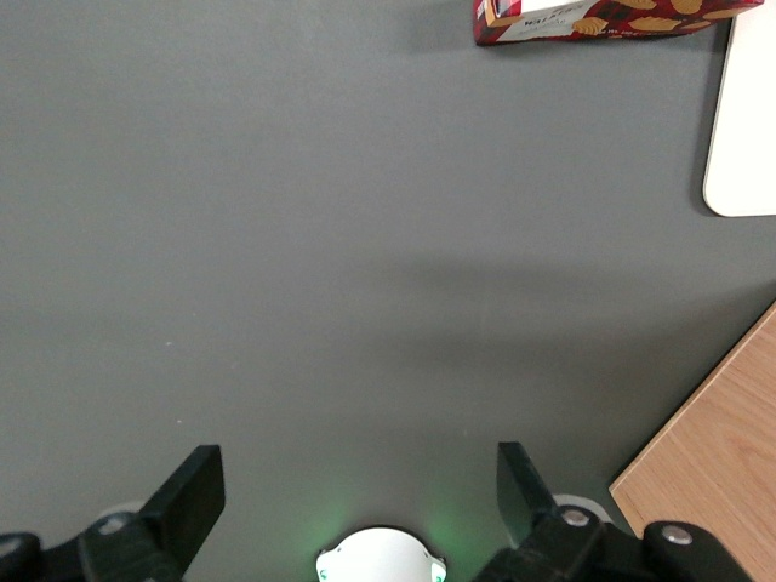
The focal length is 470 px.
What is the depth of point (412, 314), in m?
0.56
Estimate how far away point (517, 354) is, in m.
0.57
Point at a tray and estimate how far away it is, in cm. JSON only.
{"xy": [746, 133], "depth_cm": 48.2}
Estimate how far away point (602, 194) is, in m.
0.51
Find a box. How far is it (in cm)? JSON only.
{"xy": [602, 21], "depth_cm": 42.4}
